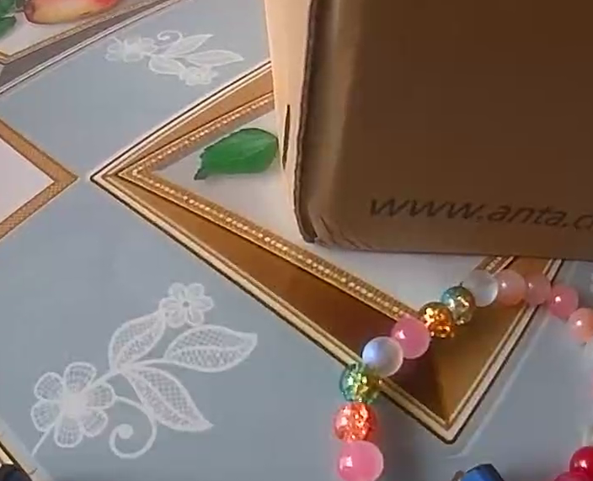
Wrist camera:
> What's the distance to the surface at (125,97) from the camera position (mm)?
181 millimeters
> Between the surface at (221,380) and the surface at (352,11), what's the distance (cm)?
8.6 centimeters
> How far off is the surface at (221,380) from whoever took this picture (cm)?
11.8 centimeters
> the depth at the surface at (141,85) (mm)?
186 millimeters
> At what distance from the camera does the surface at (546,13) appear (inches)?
3.4 inches
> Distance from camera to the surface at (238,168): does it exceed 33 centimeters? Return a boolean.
False
